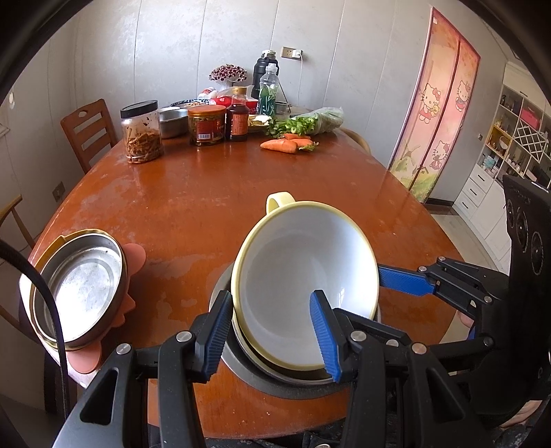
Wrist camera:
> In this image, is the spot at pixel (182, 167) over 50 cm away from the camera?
nope
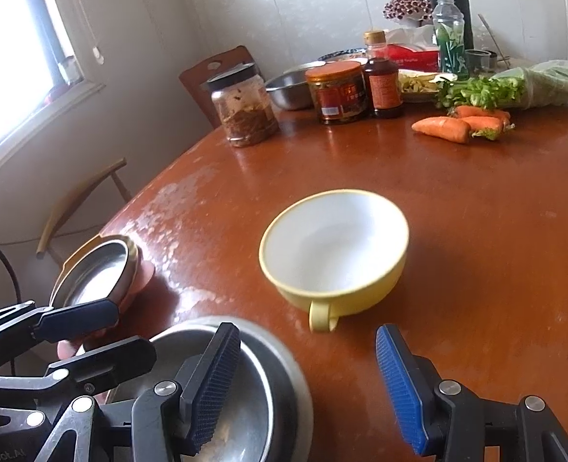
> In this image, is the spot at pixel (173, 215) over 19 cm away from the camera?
yep
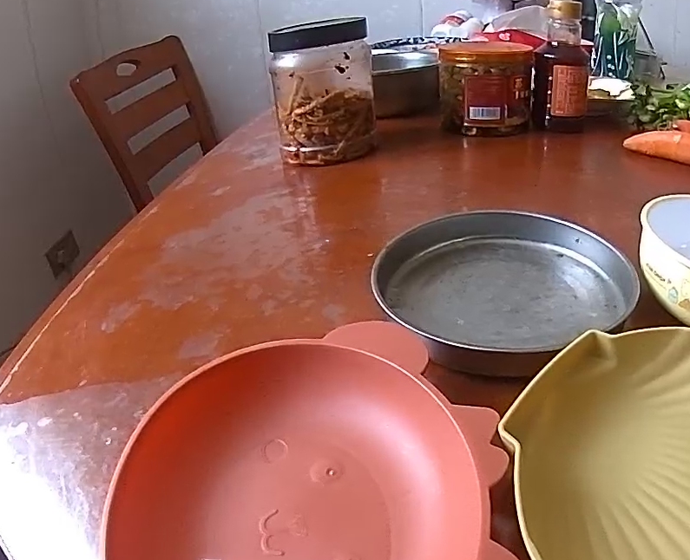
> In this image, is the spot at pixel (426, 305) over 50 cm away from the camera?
nope
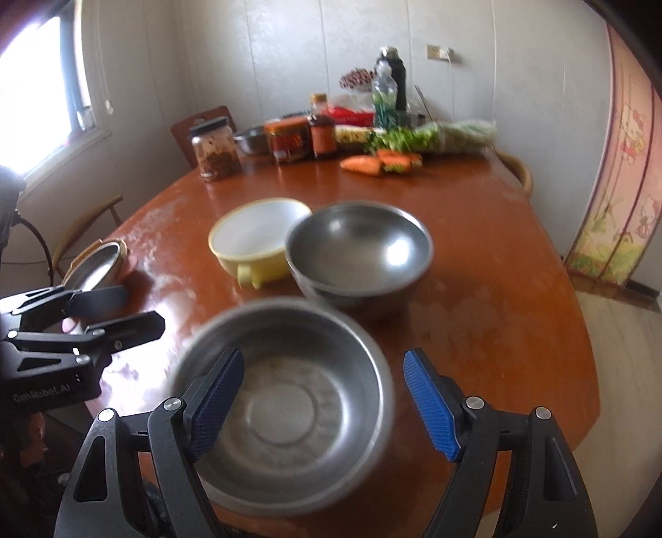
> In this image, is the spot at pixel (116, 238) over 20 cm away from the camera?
yep
